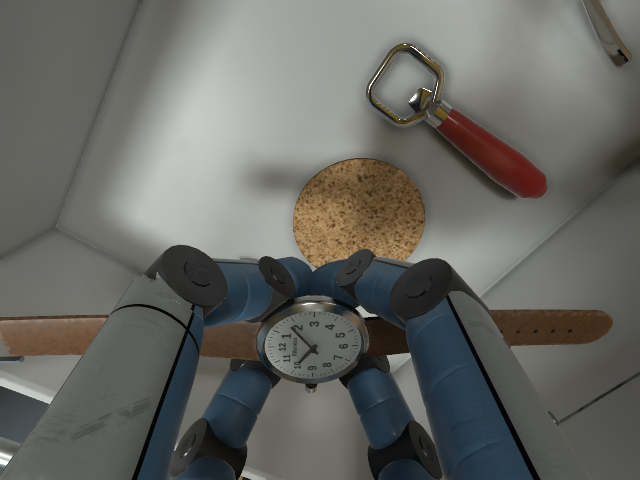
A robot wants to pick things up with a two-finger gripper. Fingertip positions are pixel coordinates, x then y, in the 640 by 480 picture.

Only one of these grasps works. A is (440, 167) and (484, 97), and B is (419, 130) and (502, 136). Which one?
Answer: A

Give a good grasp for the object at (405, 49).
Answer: [[439, 158], [483, 104]]

